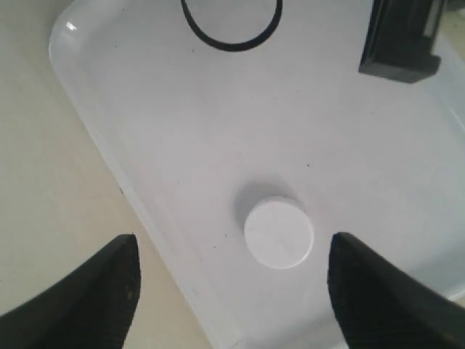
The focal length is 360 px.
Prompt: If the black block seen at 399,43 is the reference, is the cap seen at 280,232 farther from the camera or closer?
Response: farther

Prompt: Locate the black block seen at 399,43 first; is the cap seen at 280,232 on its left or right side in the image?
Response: left

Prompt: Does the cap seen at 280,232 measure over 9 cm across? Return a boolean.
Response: false

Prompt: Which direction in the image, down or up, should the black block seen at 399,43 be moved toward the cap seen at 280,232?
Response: down

